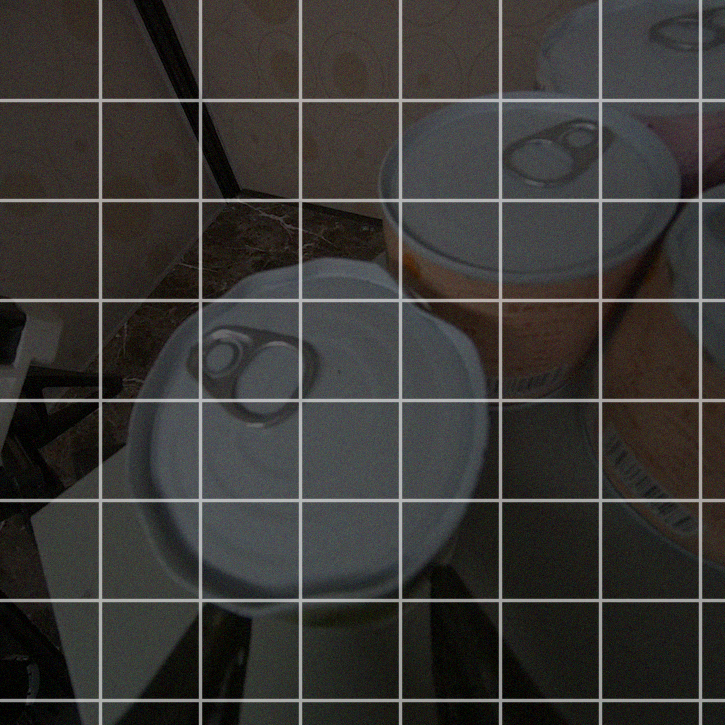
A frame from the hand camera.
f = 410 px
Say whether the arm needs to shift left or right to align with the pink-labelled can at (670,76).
right

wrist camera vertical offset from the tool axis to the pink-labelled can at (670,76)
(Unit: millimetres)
104 millimetres up

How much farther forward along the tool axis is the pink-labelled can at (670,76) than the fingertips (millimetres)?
84 millimetres

